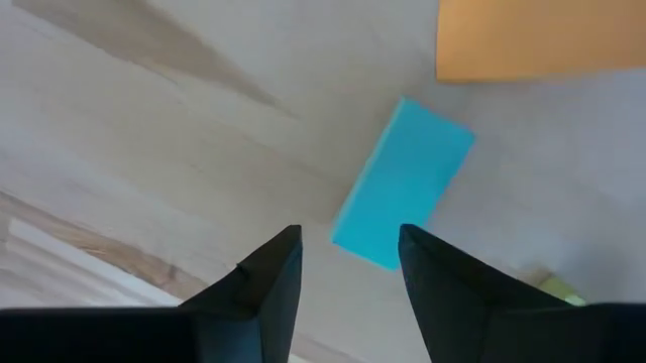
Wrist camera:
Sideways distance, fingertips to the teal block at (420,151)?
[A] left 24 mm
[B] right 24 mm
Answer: [B]
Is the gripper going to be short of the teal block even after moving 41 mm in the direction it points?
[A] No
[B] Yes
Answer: [A]
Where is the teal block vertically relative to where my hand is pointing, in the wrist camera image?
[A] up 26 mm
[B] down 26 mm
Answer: [A]
